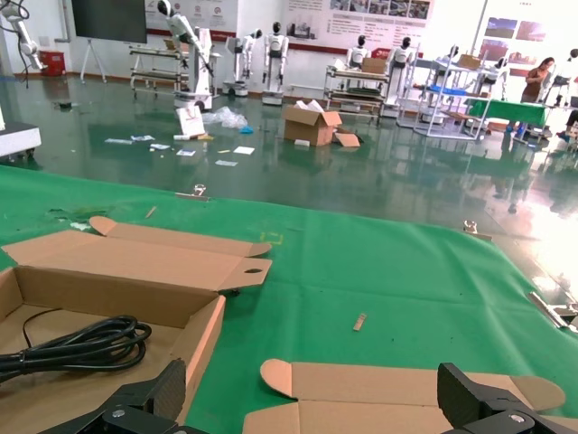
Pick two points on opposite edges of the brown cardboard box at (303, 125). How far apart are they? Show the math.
Physical span ~ 57.1 cm
Endpoints: (286, 123), (333, 130)
Span in the image = sqrt((333 - 286)**2 + (130 - 123)**2) = 48 px
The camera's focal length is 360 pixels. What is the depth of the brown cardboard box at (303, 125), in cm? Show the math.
Distance = focal length * physical span / span in the image = 360 * 57.1 / 48 = 428.2 cm
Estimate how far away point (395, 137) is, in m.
4.878
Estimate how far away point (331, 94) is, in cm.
572.1
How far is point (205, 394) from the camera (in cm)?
33.2
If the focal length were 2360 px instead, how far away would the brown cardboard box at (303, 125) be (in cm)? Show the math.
Distance = focal length * physical span / span in the image = 2360 * 57.1 / 48 = 2807.4 cm
